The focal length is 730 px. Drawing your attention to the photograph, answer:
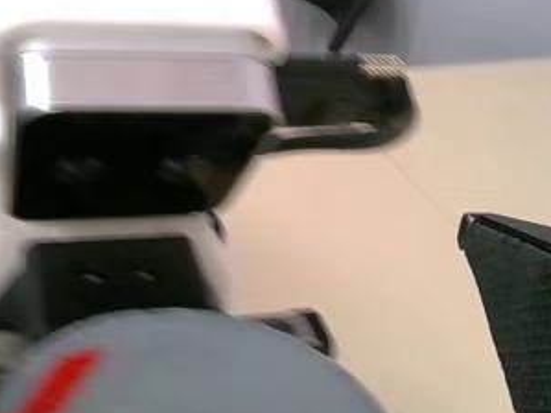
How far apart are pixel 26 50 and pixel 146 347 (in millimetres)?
49

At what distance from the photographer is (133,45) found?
0.362ft

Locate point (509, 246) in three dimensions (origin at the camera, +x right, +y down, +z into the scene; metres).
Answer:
(0.029, 0.005, 0.097)

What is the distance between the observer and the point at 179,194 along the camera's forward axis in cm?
13.5

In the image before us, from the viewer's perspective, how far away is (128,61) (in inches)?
4.29

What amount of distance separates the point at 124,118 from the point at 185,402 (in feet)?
0.148

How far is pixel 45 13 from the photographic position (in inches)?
4.10

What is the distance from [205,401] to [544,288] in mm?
41

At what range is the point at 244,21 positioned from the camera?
0.392ft

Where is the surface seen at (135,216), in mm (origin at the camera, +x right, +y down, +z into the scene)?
(-28, 2, 141)

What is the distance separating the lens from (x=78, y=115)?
0.342 feet

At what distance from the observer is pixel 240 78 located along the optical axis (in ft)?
0.382

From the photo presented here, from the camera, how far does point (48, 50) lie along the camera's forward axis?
0.346 ft

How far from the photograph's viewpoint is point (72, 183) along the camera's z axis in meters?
0.122

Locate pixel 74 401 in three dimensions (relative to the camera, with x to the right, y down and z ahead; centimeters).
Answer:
(-2.3, 2.2, 8.1)
